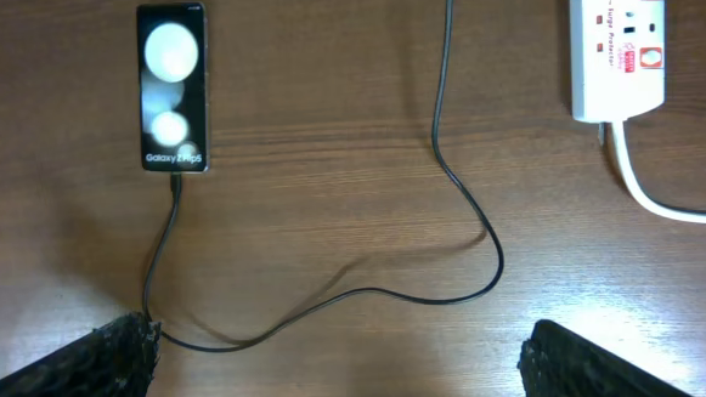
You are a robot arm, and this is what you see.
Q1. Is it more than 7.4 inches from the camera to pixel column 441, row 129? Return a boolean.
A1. true

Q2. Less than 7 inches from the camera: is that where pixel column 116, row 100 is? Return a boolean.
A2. false

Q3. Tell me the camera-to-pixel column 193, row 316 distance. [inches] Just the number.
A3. 16.3

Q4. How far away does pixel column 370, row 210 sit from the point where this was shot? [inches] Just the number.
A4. 15.2

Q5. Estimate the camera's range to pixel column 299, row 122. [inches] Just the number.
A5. 15.1

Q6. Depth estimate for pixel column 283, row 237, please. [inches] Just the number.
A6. 15.6

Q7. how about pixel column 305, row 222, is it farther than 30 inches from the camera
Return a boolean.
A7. false

